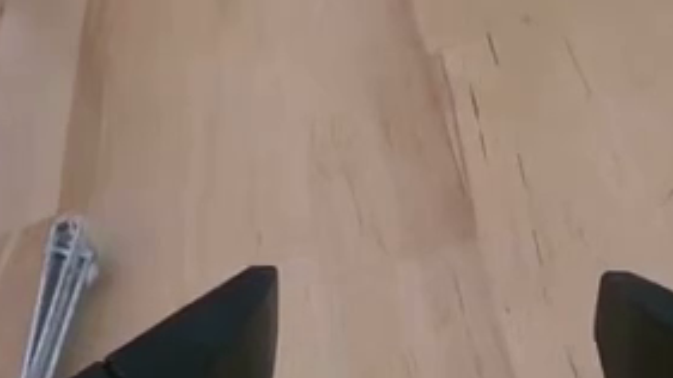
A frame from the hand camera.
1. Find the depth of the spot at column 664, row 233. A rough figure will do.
8 in
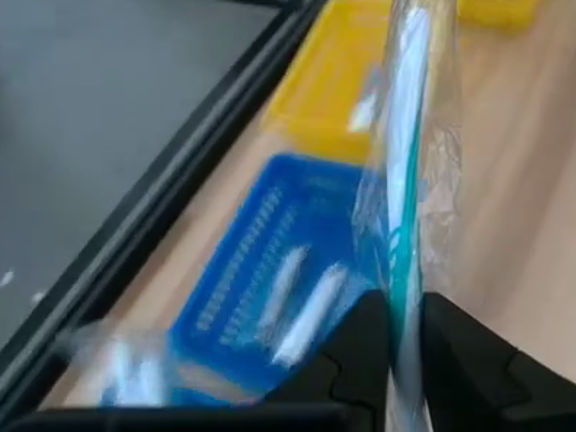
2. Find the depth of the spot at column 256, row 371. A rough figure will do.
13 in
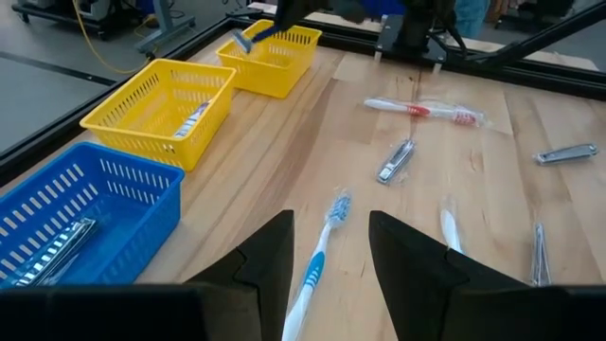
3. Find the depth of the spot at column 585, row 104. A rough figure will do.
19 in
